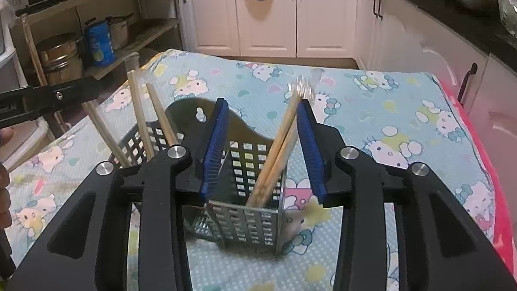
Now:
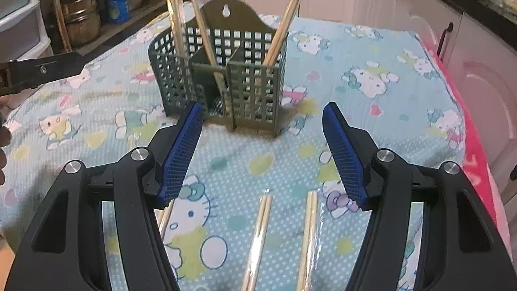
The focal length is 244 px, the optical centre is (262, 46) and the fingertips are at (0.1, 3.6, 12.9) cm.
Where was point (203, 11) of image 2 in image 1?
[171, 113]
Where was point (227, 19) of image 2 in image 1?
[203, 124]
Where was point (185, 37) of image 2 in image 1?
[154, 138]
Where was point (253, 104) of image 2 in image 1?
[246, 229]
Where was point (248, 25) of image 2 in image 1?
[233, 133]
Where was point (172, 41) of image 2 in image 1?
[138, 143]
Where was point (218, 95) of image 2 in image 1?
[202, 215]
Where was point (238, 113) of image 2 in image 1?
[229, 236]
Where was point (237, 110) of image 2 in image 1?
[227, 234]
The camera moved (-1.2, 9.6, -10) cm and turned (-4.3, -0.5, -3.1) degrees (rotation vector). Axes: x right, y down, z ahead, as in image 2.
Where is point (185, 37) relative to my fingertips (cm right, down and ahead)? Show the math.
Match in image 1: (154, 138)
Lens distortion: too large to triangulate
Estimated depth ≈ 35.3 cm
Right of the camera ≈ -11.6 cm
Down from the camera ≈ -1.4 cm
Offset = (right, down, depth) - fingertips = (-11.6, -1.4, 35.3) - (0.1, 3.6, 12.9) = (-11.7, -5.0, 22.4) cm
If I closed now, would that point be between the fingertips? no
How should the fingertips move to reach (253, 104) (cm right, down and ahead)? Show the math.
Match in image 1: (246, 229)
Lens distortion: too large to triangulate
Estimated depth ≈ 30.1 cm
Right of the camera ≈ -1.2 cm
Down from the camera ≈ 7.3 cm
Offset = (right, down, depth) - fingertips = (-1.2, 7.3, 30.1) - (0.1, 3.6, 12.9) = (-1.3, 3.7, 17.2) cm
If I closed now, would that point be between the fingertips? no
